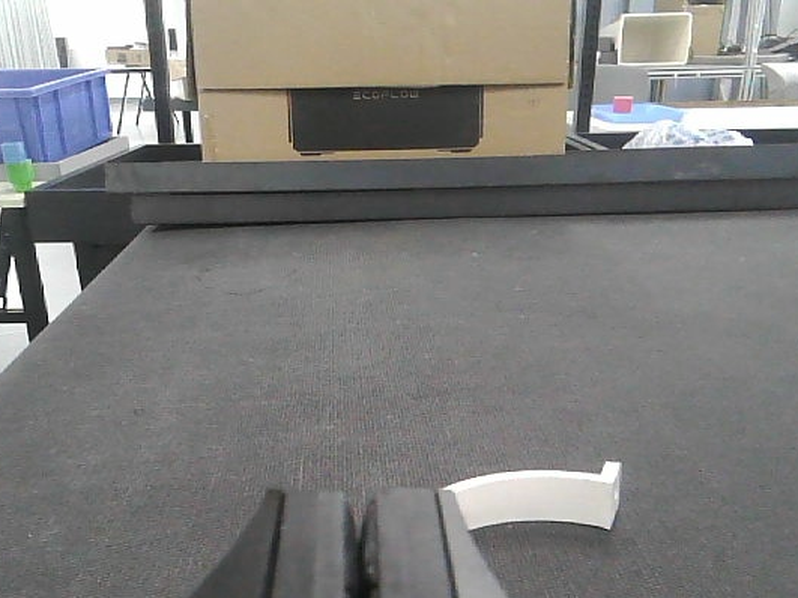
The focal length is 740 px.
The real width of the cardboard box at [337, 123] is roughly 8.5 centimetres.
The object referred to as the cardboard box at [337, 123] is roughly 46.6 centimetres long.
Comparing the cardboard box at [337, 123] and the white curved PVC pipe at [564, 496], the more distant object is the cardboard box.
